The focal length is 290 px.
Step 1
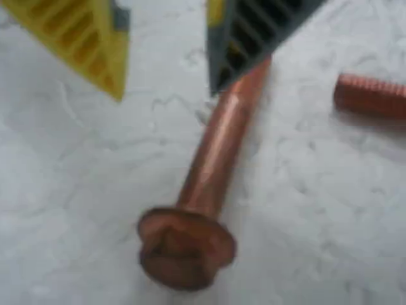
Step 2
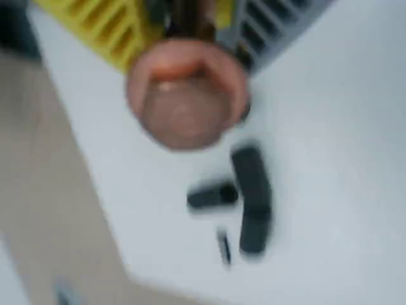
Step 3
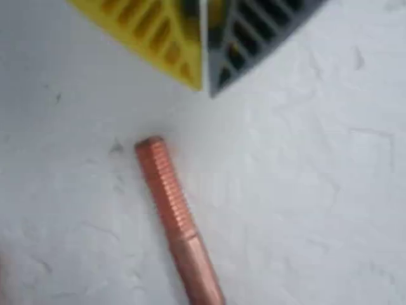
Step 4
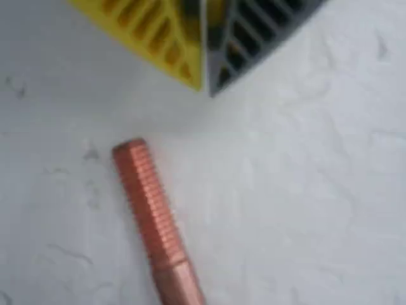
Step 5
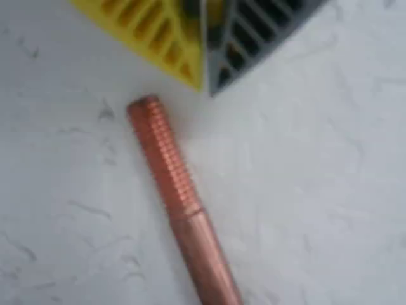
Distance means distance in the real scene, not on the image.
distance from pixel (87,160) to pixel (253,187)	8.0 cm
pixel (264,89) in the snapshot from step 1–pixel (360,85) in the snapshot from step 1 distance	4.2 cm
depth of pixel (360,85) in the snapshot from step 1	13.3 cm
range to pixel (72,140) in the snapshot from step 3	17.8 cm
